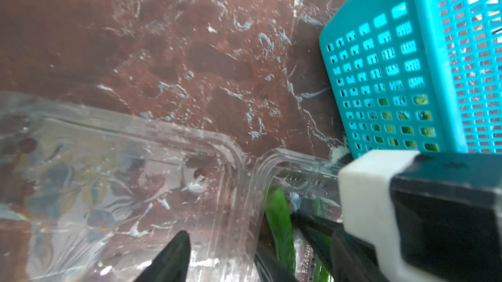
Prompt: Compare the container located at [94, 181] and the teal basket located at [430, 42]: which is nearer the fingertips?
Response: container

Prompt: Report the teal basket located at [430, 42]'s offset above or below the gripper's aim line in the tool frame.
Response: up: 7.9 cm

